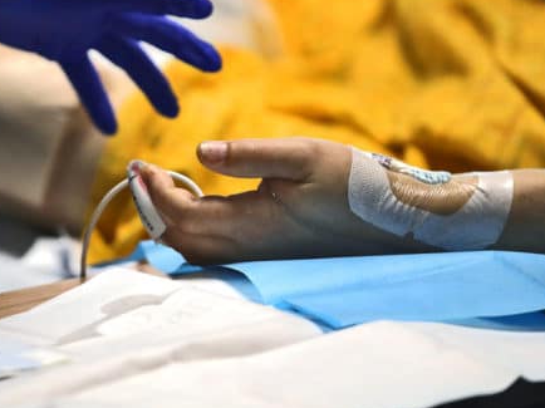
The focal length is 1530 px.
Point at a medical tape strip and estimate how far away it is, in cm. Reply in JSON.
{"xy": [422, 221], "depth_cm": 83.0}
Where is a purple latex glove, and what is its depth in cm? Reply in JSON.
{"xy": [55, 9], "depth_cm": 94.5}
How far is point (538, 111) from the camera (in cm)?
105.5
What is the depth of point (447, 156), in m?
1.03
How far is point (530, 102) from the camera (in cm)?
105.8
